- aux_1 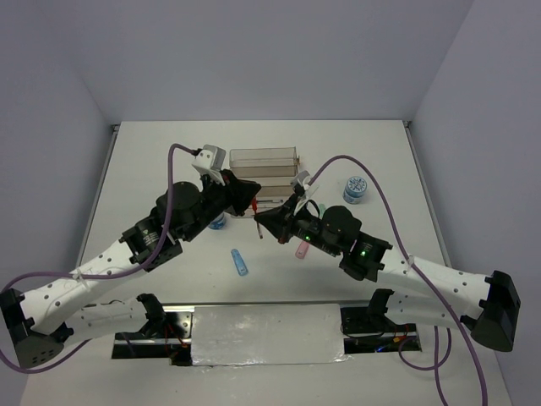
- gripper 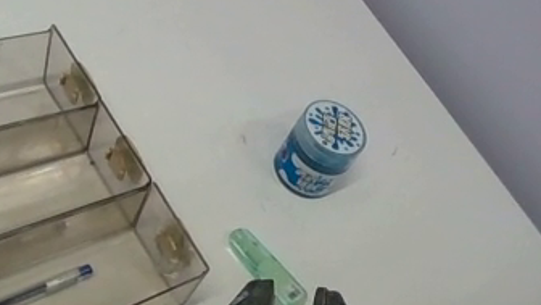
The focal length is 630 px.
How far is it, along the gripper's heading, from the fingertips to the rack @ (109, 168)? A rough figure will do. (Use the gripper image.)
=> About 27cm.
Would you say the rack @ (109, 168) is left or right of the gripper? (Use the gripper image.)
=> Left.
